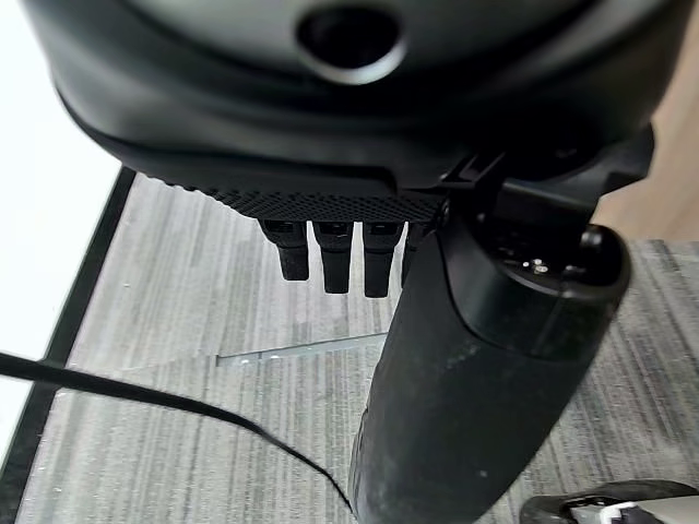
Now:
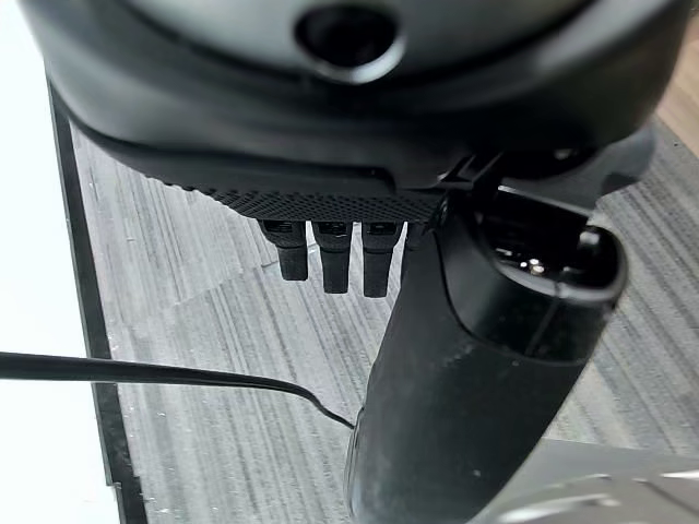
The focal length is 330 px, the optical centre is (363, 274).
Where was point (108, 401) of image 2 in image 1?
[22, 452]
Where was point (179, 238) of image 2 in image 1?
[165, 298]
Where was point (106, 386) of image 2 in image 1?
[28, 436]
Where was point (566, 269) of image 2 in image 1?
on the gripper
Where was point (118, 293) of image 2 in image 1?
[91, 337]
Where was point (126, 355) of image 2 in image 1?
[63, 407]
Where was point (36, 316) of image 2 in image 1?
out of view
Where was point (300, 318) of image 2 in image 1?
[226, 437]
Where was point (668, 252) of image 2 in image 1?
out of view
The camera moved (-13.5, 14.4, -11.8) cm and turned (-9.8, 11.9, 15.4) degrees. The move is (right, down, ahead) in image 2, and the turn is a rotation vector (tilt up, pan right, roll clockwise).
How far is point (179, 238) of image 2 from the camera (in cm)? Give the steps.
Match in image 1: (165, 298)
Lens distortion: small
With the camera's turn undone = (165, 298) rotated by (9.8, -11.9, -15.4) degrees = (70, 311)
Disparity in x = 70 - 179 = -109 px
Pixels from centre = 70 - 363 = -293 px
Depth = (focal length * move right - pixels from centre * move ahead) / disparity = (330 * (-13.5) - (-293) * (-11.8)) / (-109) = (-4455 - 3457.4) / (-109) = -7912.4 / (-109) = 72.6 cm
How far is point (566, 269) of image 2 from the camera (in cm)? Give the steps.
Match in image 1: it moves with the camera, so can't triangulate
Depth ≈ 5.6 cm
